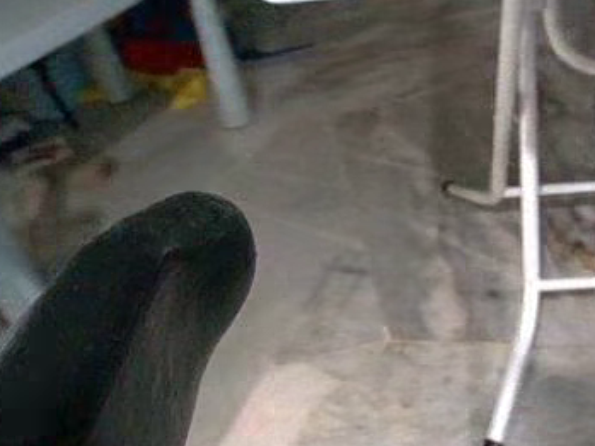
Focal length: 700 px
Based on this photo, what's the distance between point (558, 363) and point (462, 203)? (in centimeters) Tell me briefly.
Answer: It's about 39.4 centimetres.
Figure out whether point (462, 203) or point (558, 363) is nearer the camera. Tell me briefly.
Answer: Point (558, 363) is the nearer one.
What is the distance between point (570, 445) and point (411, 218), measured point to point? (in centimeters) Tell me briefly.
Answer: Roughly 51.4 centimetres in a straight line.
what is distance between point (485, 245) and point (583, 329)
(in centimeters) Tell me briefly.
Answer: About 24.0 centimetres.
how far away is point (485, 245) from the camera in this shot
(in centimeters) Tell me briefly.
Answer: Close to 119.8 centimetres.
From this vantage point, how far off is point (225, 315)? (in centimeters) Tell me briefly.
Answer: Estimated at 10.1 centimetres.
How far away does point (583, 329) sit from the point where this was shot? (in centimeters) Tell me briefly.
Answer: Roughly 101.9 centimetres.
